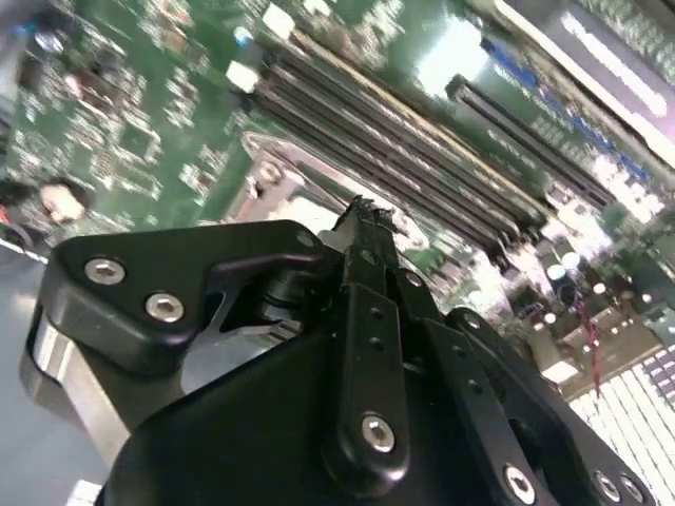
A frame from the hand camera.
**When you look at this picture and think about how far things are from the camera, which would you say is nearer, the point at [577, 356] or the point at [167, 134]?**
point at [167, 134]

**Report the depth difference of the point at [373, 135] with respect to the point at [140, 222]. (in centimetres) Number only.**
-3.6

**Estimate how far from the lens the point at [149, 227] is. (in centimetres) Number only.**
21.7

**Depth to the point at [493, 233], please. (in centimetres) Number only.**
20.4

